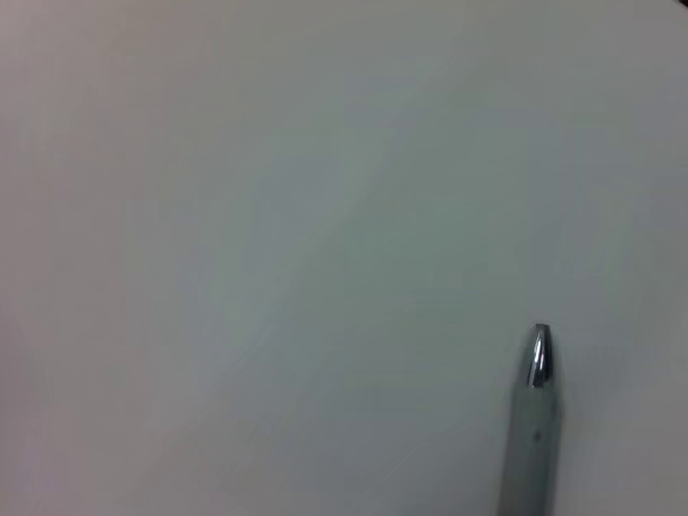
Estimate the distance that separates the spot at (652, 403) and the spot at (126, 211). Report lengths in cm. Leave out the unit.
15.4

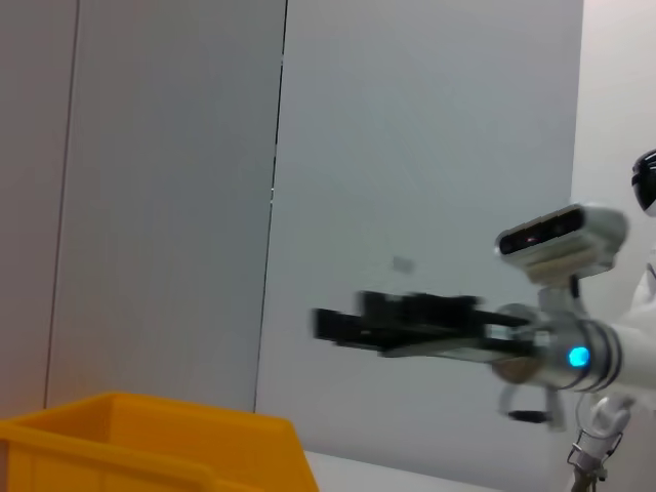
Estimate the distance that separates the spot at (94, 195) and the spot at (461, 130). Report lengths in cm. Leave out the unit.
48.6

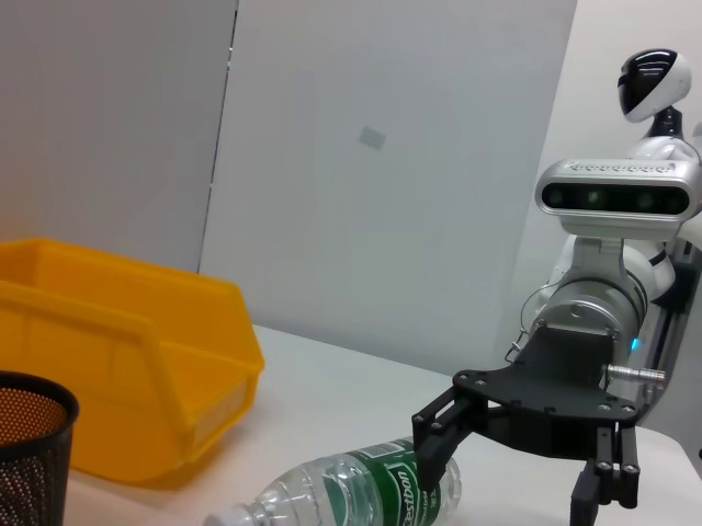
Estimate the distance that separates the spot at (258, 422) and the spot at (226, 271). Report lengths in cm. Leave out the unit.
34.7

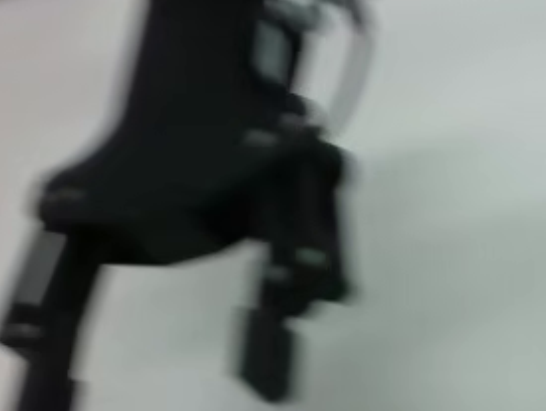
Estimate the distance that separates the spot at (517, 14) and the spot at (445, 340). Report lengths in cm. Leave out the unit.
23.8

